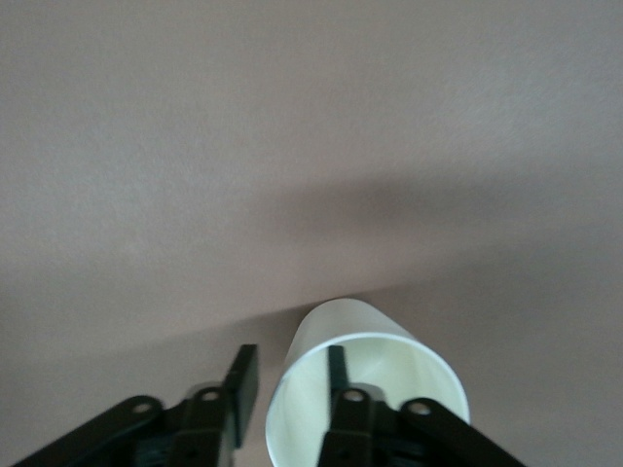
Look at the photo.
Q: Left or right of the claw is the cup?
A: right
Q: Robot self-check: advance 110 mm in gripper direction; still short of the cup?
A: no
